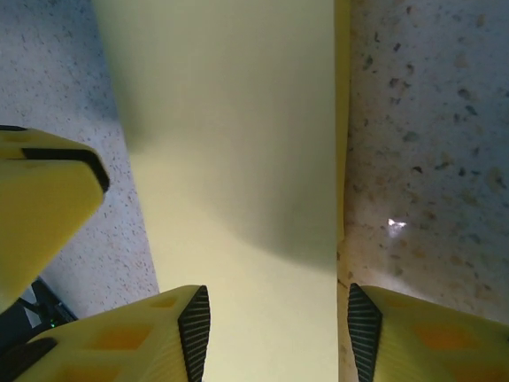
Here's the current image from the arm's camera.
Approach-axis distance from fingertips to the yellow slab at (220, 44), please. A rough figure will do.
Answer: 5 centimeters ahead.
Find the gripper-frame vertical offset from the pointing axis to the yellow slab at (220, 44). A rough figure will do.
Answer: Shift 6 centimeters up.
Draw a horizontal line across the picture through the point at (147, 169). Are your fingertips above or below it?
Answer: The fingertips appear below the point at (147, 169) in the picture.
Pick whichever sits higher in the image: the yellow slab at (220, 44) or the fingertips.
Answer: In the image, the yellow slab at (220, 44) appears higher than the fingertips.
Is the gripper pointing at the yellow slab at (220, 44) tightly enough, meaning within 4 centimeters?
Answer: Nope.
